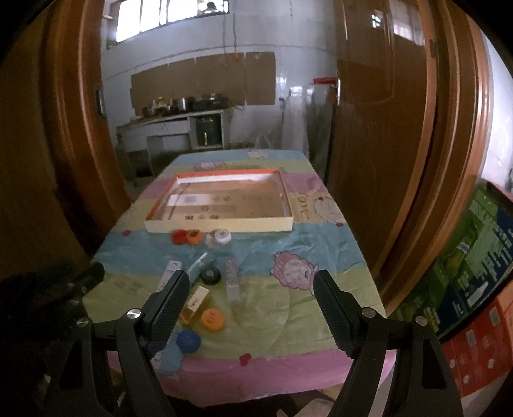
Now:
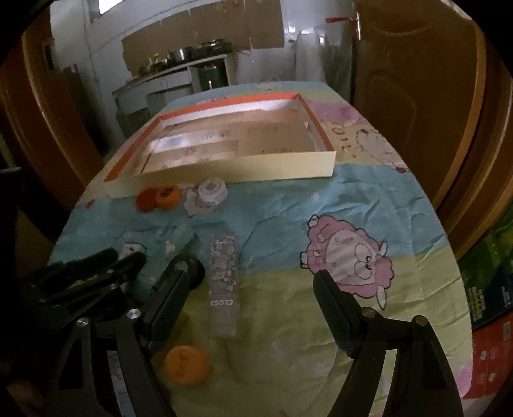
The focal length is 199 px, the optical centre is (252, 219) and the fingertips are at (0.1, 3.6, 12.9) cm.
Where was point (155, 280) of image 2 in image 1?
[193, 280]
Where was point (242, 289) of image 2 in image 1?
[241, 283]
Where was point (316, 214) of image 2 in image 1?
[280, 251]
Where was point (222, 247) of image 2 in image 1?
[232, 262]
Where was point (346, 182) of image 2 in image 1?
[300, 233]
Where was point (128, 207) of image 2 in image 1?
[163, 239]
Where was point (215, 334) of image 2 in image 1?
[230, 300]
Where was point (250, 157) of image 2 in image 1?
[244, 218]
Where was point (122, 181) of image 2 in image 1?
[158, 222]
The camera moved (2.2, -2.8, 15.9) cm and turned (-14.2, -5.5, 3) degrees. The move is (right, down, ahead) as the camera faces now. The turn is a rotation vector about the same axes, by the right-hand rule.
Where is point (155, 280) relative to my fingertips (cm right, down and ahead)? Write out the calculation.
Same point in image 1: (193, 280)
Lens distortion: too large to triangulate
Depth ~ 14.5 cm
Right of the camera ~ -8.1 cm
Down from the camera ~ 5.1 cm
From the fingertips = (right, down, depth) - fingertips = (-8.1, 5.1, 14.5) - (0.1, 3.6, 12.9) = (-8.2, 1.5, 1.6) cm
Would closing now pinch that exact spot? no
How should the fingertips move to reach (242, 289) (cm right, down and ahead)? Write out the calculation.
Same point in image 1: (241, 283)
Lens distortion: small
With the camera's turn undone = (241, 283) rotated by (14.2, 5.5, -3) degrees = (262, 232)
Shift in y = 232 - 289 = -57 px
Pixels from centre = 232 - 219 = 13 px
Depth = (focal length * move down - pixels from centre * move ahead) / shift = (199 * (-2.8) - 13 * 15.9) / (-57) = (-557.2 - 206.7) / (-57) = -763.9 / (-57) = 13.4 cm
Right of the camera ~ -0.7 cm
Down from the camera ~ 4.9 cm
From the fingertips = (right, down, depth) - fingertips = (-0.7, 4.9, 13.4) - (0.1, 3.6, 12.9) = (-0.8, 1.3, 0.5) cm
Would closing now pinch that exact spot? maybe
